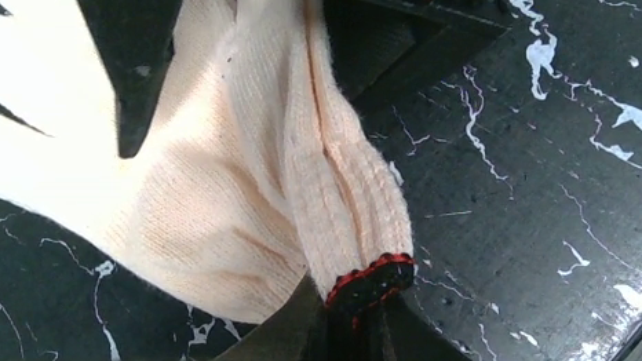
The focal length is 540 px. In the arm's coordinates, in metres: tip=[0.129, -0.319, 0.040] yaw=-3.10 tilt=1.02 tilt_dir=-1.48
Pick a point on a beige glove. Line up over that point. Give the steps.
Beige glove: at (258, 183)
Spot straight below the gripper: (360, 278)
Gap right in the picture ≈ -0.030 m
Gap up in the picture ≈ 0.029 m
Picture right, in the arm's axes = (cos(yaw), sin(yaw)) = (cos(-3.10), sin(-3.10)) = (-0.999, -0.042)
Picture up, in the arm's axes = (-sin(yaw), cos(yaw)) = (0.042, -0.999)
Move = gap right · picture right + gap up · picture up = -0.030 · (-0.999, -0.042) + 0.029 · (0.042, -0.999) = (0.031, -0.028) m
Goal = tip + move = (0.129, -0.319) + (0.031, -0.028) = (0.160, -0.347) m
Distance to move = √(0.031² + (-0.028)²) = 0.042 m
Lined up before moving (within 0.02 m)? 0.042 ≥ 0.02, so no
